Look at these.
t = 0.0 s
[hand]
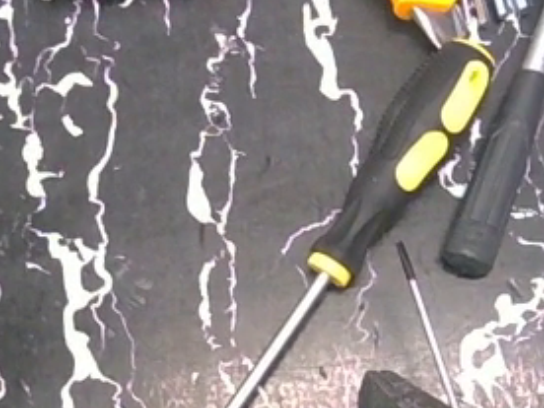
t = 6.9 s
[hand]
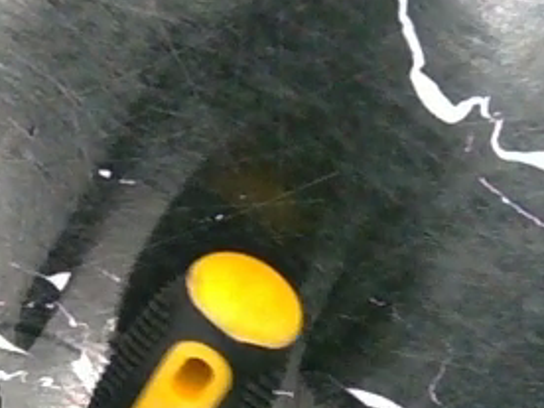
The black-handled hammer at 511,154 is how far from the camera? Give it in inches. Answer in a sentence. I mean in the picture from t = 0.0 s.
The camera is separated from the black-handled hammer at 511,154 by 13.2 in.
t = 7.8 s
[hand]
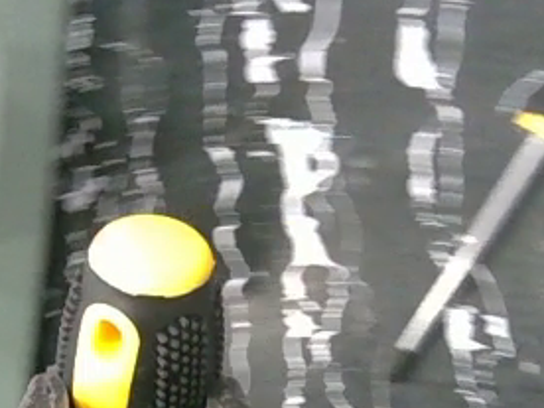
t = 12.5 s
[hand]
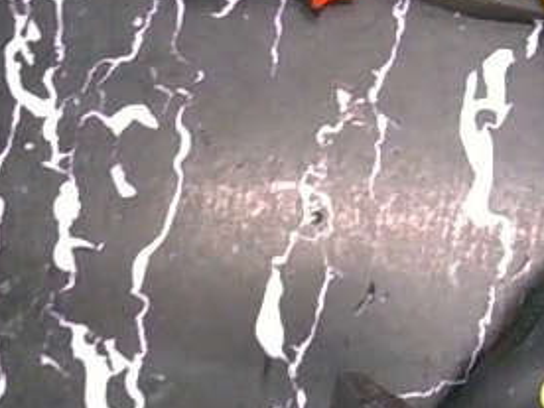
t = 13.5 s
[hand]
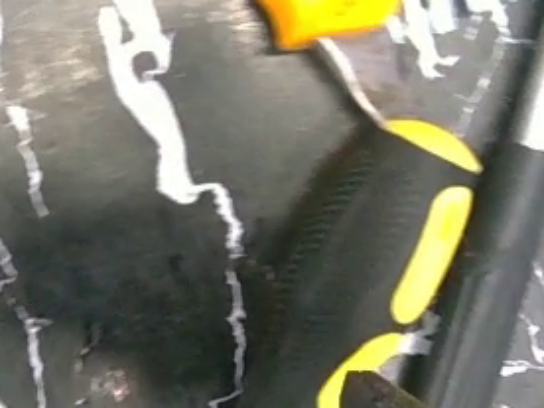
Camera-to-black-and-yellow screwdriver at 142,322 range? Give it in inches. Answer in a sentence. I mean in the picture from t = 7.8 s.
The picture puts the black-and-yellow screwdriver at 142,322 at a depth of 4.8 in.
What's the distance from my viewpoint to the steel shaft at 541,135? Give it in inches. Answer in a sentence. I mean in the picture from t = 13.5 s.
The range from the camera to the steel shaft at 541,135 is 7.4 in.
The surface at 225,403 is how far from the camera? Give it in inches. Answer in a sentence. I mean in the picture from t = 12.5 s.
The camera sees the surface at 225,403 at a depth of 10.4 in.
